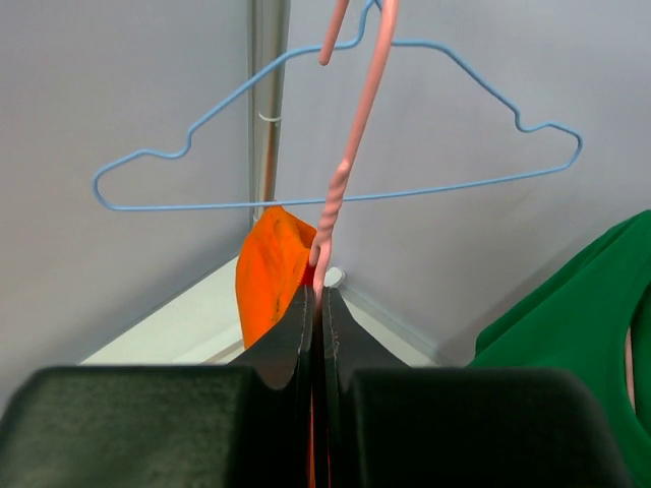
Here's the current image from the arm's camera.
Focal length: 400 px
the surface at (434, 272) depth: 593 millimeters.
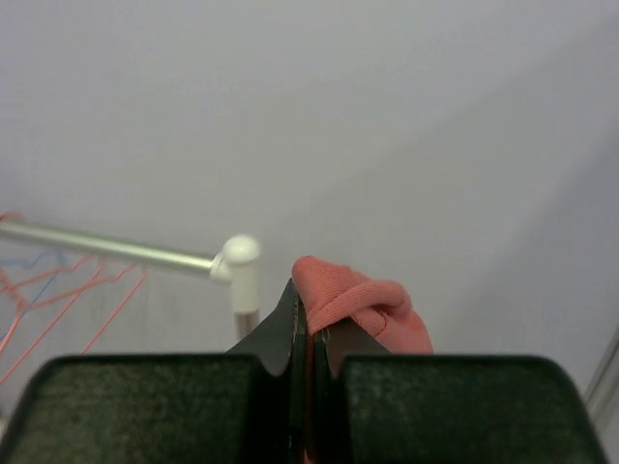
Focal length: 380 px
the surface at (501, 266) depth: 565 millimeters.
